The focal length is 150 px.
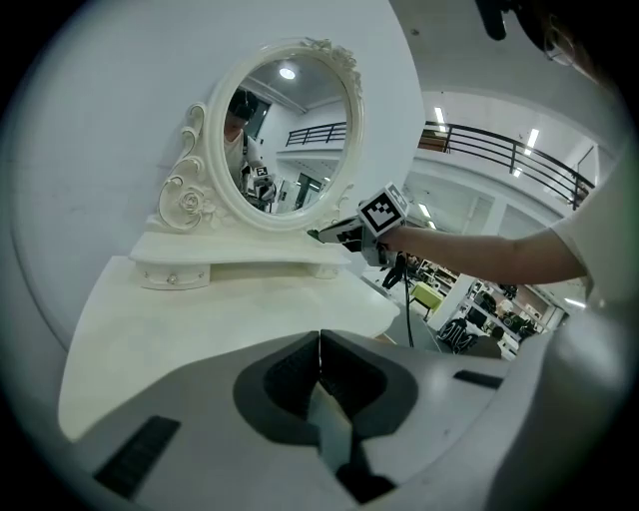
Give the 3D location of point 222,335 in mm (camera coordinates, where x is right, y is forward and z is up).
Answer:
(-184, 245, -154)

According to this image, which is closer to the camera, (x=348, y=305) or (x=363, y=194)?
(x=348, y=305)

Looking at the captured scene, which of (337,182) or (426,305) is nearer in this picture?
(337,182)

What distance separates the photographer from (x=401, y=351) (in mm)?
67

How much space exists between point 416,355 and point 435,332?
9.877 ft

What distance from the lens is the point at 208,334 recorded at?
232 mm

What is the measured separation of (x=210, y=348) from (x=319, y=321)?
26.4 cm

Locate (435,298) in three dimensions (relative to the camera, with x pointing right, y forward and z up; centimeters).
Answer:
(245.6, 260.4, -87.8)

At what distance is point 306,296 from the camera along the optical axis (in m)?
0.471

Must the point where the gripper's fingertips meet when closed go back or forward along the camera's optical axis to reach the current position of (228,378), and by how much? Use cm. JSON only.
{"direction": "back", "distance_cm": 6.2}

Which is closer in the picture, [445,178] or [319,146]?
[445,178]

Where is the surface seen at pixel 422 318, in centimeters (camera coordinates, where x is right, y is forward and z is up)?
(200.4, 241.2, -118.6)

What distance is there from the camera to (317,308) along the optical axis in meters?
0.436

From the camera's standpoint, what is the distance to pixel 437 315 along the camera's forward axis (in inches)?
83.25

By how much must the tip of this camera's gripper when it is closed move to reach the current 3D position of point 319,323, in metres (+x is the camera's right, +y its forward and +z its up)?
(-0.004, 0.271, -0.125)

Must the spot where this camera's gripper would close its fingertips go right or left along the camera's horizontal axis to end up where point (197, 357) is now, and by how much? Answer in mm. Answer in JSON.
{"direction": "left", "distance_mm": 209}

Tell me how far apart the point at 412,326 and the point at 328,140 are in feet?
15.255

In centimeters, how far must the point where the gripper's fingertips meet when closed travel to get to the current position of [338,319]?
34.7

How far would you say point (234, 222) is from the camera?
1.340 feet

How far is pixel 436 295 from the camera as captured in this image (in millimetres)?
2644

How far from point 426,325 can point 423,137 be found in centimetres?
385.7

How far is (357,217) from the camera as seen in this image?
33.1 centimetres

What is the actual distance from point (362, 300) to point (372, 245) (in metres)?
0.370

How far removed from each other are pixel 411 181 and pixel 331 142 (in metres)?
2.345

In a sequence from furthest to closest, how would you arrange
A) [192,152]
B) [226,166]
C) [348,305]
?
[348,305]
[226,166]
[192,152]

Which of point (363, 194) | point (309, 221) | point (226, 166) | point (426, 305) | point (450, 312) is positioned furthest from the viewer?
point (426, 305)

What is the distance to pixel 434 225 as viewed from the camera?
4.341 m
